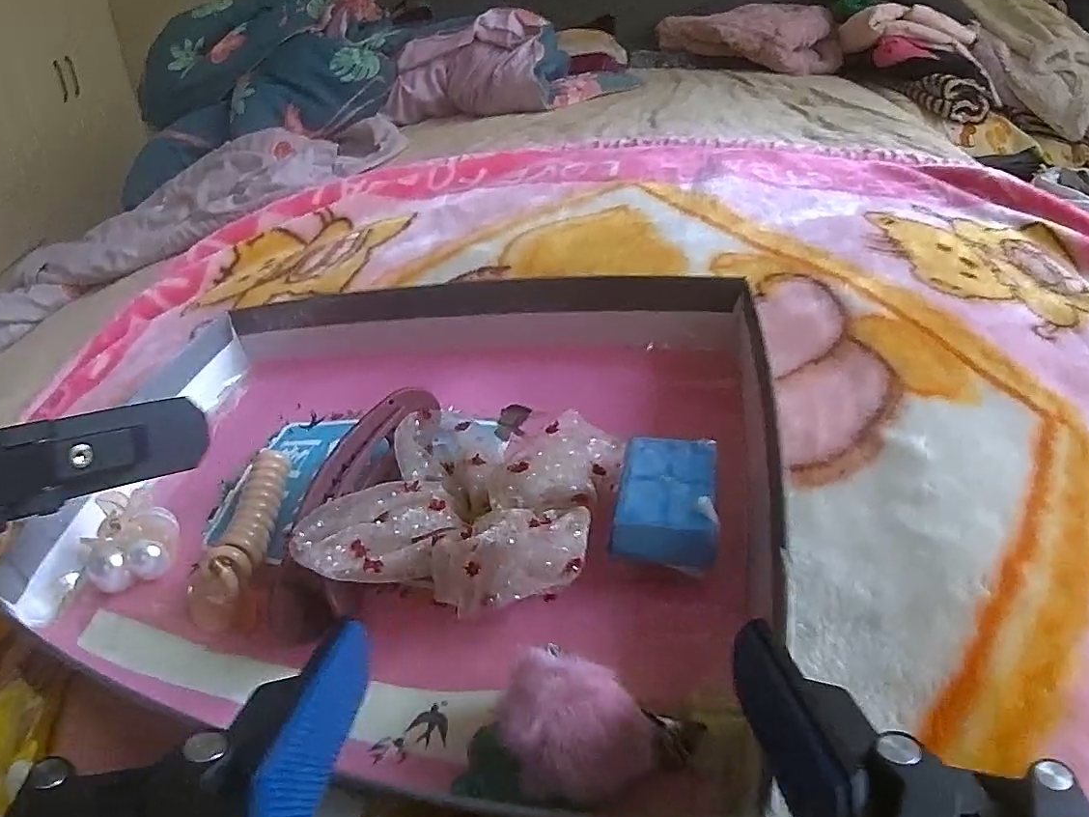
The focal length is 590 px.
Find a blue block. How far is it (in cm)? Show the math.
Position in the image: (665, 510)
Edges: (619, 493), (714, 508)
Span in the image = sqrt((714 - 619)^2 + (508 - 493)^2) = 96 px
True span ≈ 2.8 cm
Depth = focal length * true span / span in the image = 590 * 2.8 / 96 = 17.2 cm
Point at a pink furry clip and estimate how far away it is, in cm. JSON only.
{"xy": [574, 728], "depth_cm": 11.8}
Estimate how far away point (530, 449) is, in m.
0.19
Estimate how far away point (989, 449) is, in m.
0.20
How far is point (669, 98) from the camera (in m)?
0.94
